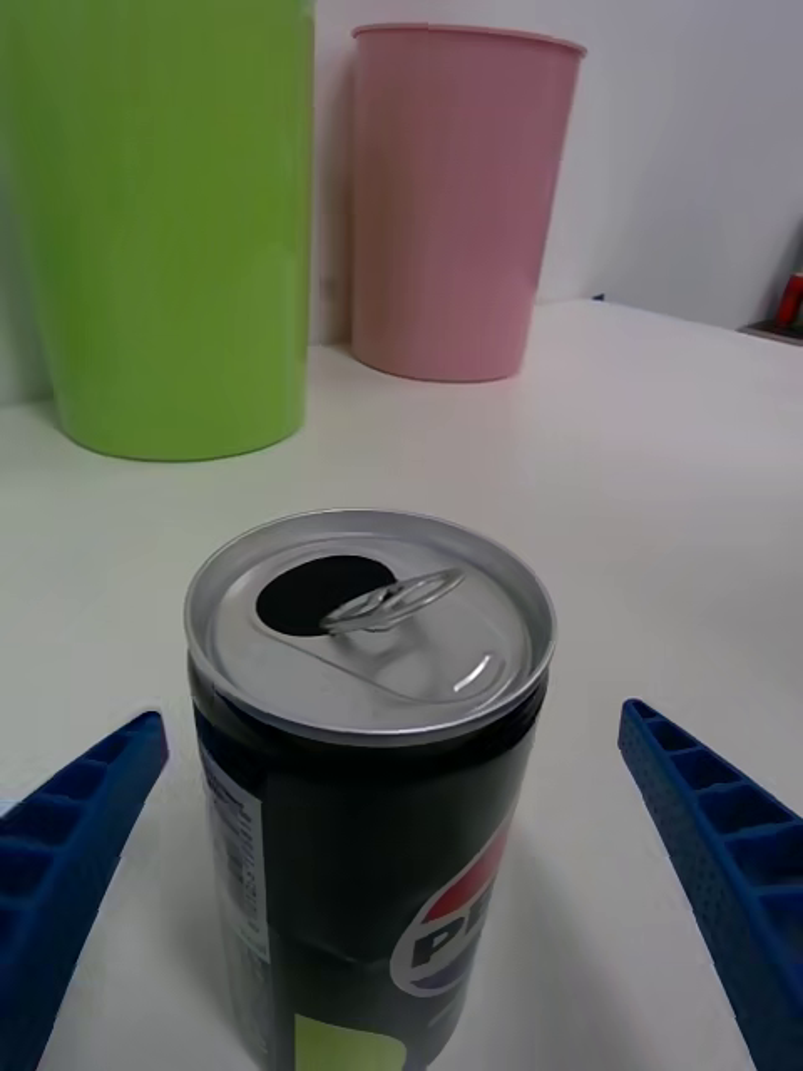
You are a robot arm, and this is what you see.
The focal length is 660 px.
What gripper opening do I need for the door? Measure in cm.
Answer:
not in frame
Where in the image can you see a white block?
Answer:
not in frame
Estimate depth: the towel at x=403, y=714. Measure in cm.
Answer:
can't see any towel
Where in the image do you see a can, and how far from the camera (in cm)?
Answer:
x=372, y=772, 7.7 centimeters
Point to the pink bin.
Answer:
x=457, y=198
